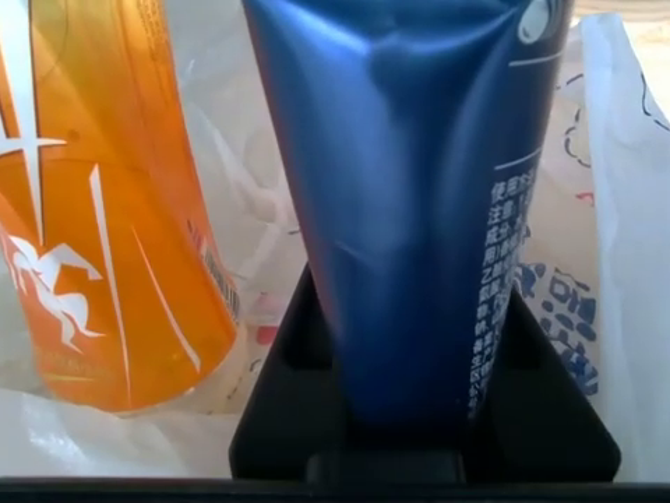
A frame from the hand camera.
How far is the spot at (279, 225) from me, looking through this camera? Use centimetres. Leave out the unit. 25.6
depth from camera for the spot at (240, 78)
Use centimetres. Leave out the unit. 25.7
Which of these is closer to the viewer: the bottle @ (87, 210) or the blue tube @ (408, 210)? blue tube
Tell me the distance from the camera to the spot at (36, 56). Use centimetres. Leave out the unit. 9.7
How do the spot at (560, 250) and the spot at (50, 35) compare, which is closer to the camera? spot at (50, 35)
What's the depth of the spot at (533, 341) in this frame? Use centimetres. Leave out the unit. 8.3
Checking: how far is the spot at (175, 284) from my camera right now? Use centimetres. Leave out the unit. 14.3
how far is the blue tube @ (408, 210) from the bottle @ (87, 210) in real life
Use centimetres. Leave out the unit. 9.9
